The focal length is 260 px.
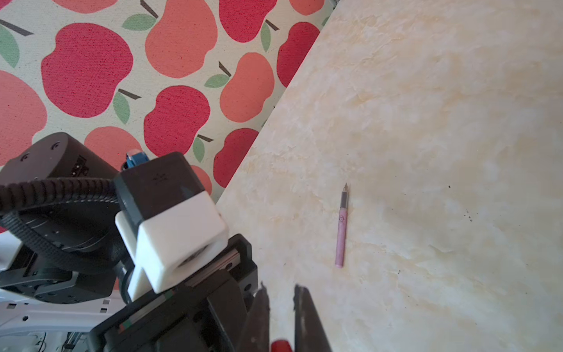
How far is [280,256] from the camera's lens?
49.2cm

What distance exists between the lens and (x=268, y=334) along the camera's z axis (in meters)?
0.08

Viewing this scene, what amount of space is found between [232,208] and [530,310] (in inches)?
21.30

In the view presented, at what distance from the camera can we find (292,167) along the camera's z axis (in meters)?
0.56

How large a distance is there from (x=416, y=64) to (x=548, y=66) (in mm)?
168

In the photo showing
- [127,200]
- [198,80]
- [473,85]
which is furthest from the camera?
[198,80]

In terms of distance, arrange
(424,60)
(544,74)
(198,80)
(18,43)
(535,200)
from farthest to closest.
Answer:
1. (198,80)
2. (18,43)
3. (424,60)
4. (544,74)
5. (535,200)

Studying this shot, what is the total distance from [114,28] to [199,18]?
0.18 metres

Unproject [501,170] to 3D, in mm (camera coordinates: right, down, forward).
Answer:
(252, -7, 300)

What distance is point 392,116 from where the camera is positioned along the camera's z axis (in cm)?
43.0

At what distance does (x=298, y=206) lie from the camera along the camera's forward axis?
0.50 m

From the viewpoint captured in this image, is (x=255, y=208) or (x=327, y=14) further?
(x=327, y=14)

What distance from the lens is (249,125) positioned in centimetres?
75.7

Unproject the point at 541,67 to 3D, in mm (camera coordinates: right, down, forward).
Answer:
(313, -123, 306)

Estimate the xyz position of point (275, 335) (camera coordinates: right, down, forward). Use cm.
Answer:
(-0.9, 23.4, 43.8)

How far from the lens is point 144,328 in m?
0.15

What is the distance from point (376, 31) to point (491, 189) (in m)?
0.38

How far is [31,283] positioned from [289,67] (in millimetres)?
693

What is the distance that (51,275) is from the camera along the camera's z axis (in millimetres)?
215

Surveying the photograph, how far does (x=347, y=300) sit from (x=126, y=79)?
1.962 feet

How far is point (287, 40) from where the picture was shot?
2.356 ft

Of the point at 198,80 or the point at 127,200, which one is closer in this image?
the point at 127,200

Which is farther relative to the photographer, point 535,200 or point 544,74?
point 544,74
